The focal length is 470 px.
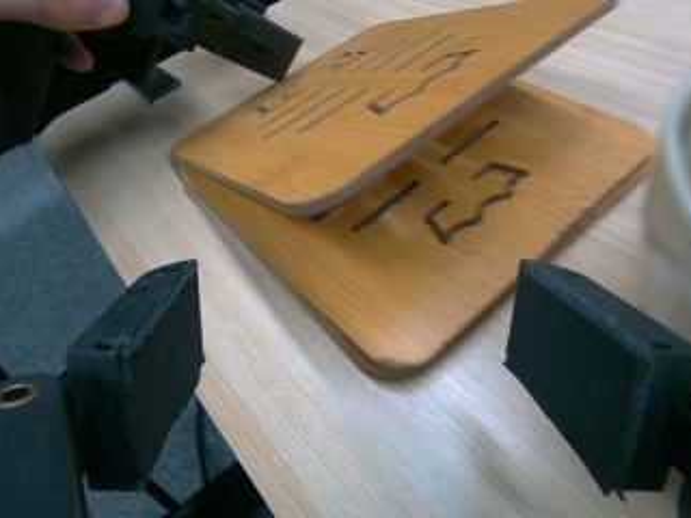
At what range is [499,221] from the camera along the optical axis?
0.167 meters

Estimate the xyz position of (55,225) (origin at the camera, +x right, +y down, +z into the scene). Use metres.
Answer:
(-0.746, -0.086, 1.153)

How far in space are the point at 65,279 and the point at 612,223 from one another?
1141 mm

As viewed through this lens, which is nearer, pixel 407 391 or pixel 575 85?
pixel 407 391

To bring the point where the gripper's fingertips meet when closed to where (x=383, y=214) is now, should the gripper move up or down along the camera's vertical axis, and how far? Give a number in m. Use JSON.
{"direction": "up", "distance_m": 0.023}

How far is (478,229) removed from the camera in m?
0.166

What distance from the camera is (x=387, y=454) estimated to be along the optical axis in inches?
5.22

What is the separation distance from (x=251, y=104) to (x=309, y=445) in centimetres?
16.2

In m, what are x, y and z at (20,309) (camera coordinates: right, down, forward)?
(-0.730, 0.114, 1.002)

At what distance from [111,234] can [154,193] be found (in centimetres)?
2.7

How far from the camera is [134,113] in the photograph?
0.831 feet

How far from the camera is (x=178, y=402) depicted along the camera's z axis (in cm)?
8.1

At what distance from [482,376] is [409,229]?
56mm

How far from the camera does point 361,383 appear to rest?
0.146m

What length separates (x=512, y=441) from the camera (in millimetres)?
130

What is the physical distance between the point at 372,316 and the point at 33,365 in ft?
3.337

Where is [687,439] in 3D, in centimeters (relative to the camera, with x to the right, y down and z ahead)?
(4.6, 2.5, 6.7)

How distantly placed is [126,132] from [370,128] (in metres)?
0.158

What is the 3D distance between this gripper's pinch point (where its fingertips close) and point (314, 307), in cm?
4.8

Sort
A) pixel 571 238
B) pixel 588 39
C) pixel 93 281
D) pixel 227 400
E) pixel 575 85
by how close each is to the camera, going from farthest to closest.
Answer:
pixel 93 281 → pixel 588 39 → pixel 575 85 → pixel 571 238 → pixel 227 400

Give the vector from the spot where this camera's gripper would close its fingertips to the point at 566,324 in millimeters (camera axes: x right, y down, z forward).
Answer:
(36, 5, -30)

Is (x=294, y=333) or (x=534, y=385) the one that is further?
(x=294, y=333)

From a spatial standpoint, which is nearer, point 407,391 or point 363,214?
point 407,391

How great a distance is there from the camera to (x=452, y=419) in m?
0.136

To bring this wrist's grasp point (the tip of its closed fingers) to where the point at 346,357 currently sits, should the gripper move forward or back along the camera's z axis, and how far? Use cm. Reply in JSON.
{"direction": "forward", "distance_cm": 3.8}

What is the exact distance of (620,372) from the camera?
71 millimetres

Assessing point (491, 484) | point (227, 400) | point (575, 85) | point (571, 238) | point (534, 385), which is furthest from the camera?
point (575, 85)
